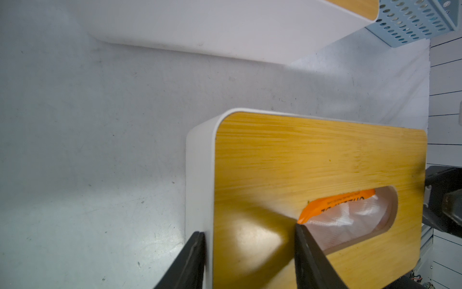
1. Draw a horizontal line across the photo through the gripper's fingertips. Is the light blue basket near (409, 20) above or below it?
above
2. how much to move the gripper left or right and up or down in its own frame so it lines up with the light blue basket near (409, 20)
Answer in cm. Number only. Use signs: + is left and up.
[-27, 14]
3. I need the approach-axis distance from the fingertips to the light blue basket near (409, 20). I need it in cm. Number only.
25
